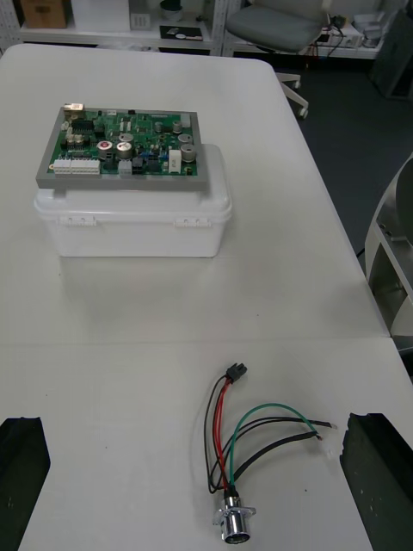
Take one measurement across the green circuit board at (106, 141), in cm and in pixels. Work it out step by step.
Actual span ≈ 16.1 cm
Endpoints: (56, 140), (181, 144)
Span in the image = √((181 - 56)² + (144 - 140)²) = 125 px
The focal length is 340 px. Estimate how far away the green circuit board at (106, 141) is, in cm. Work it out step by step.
Depth = focal length × actual span / span in the image = 340 × 16.1 / 125 = 43.8 cm
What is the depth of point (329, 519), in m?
0.327
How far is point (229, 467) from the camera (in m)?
0.341
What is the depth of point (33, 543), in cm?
29.9
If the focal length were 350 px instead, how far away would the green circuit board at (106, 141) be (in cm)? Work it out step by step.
Depth = focal length × actual span / span in the image = 350 × 16.1 / 125 = 45.1 cm
